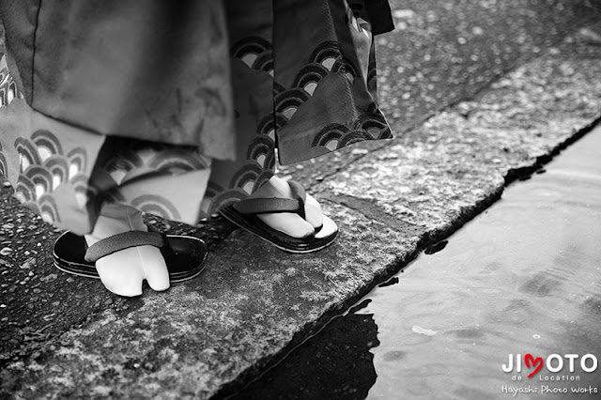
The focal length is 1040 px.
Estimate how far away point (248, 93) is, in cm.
106.9
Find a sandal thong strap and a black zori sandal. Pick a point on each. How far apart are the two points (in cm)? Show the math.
Sandal thong strap: at (122, 243), depth: about 112.3 cm
Black zori sandal: at (169, 246), depth: about 118.0 cm
Difference across the image: about 4.4 cm
Depth difference = 118.0 - 112.3 = 5.7 cm
Total distance = sqrt(difference across the image^2 + depth difference^2) = sqrt(4.4^2 + 5.7^2) = 7.2 cm
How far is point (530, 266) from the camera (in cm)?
122.6
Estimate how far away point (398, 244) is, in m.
1.245
